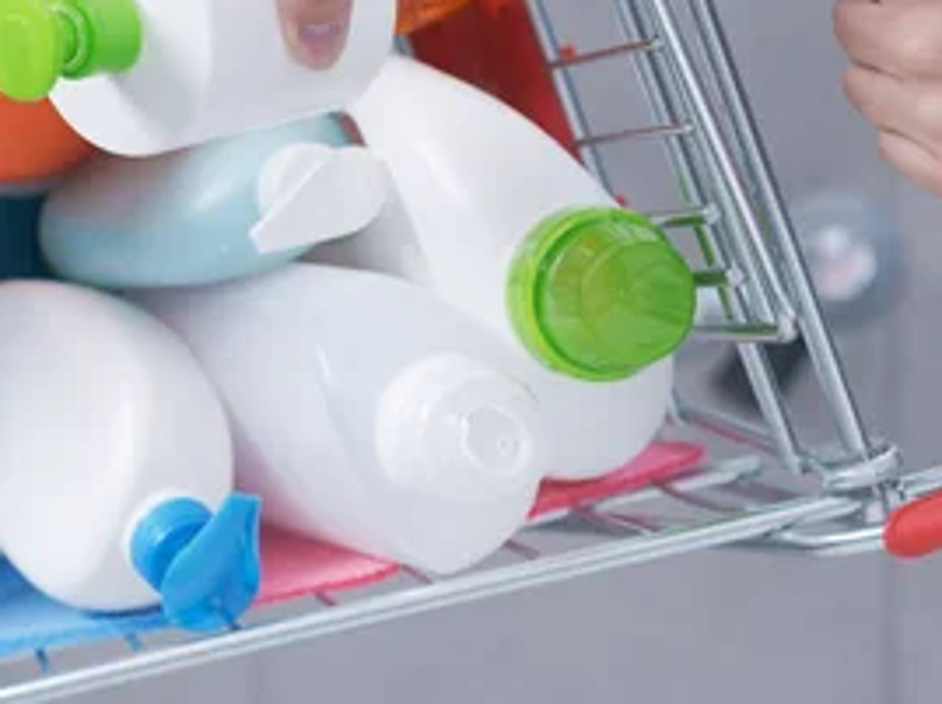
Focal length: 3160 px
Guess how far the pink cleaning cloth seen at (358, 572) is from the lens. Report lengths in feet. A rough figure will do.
4 feet

